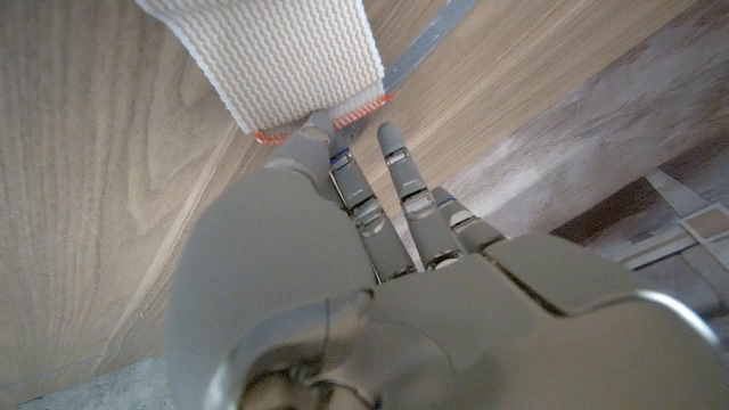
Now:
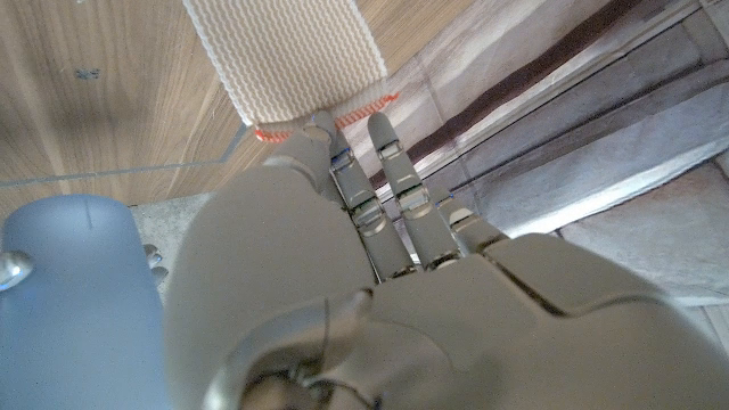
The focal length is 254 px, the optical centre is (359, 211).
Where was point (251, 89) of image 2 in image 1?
moved
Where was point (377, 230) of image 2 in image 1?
moved
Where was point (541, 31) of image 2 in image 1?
[516, 226]
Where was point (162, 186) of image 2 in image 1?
[79, 375]
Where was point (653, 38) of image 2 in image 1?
[650, 265]
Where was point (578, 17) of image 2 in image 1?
[553, 221]
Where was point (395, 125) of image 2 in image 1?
hidden
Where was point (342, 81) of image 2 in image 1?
moved
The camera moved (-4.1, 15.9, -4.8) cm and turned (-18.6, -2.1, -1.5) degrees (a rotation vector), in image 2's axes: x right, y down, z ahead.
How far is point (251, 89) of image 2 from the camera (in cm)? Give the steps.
In image 1: it moved, so can't triangulate
Depth by eye: about 11.8 cm
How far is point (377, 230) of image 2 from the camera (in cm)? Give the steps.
In image 1: it moved, so can't triangulate
Depth by eye: about 12.5 cm
